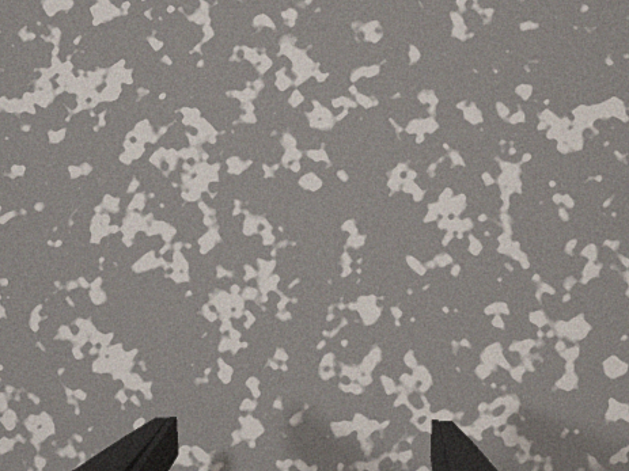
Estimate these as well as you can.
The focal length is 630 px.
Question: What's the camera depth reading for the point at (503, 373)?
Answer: The depth is 8.2 inches.

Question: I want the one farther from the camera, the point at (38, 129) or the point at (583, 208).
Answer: The point at (38, 129) is deeper.

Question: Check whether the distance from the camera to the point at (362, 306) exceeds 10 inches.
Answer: No

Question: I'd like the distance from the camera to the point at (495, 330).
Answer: Around 8.3 inches.

